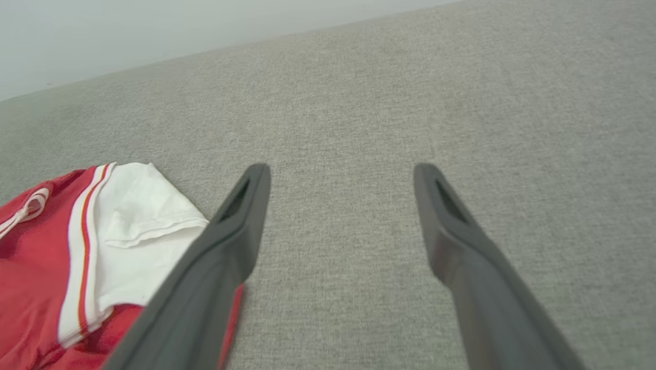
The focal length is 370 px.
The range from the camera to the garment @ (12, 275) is 211 mm.
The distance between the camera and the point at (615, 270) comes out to 172 mm.
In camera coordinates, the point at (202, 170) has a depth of 280 mm.
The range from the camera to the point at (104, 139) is 348 mm.
